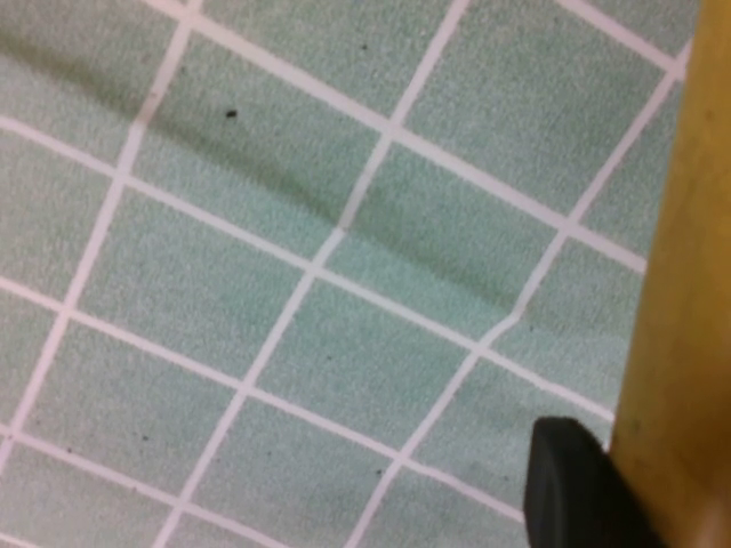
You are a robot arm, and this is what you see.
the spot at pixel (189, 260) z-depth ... 6.4 in.
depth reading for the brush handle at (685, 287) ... 3.3 in.
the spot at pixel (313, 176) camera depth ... 6.1 in.
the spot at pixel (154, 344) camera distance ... 6.8 in.
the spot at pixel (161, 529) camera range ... 7.7 in.
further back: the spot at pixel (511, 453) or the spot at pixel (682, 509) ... The spot at pixel (511, 453).
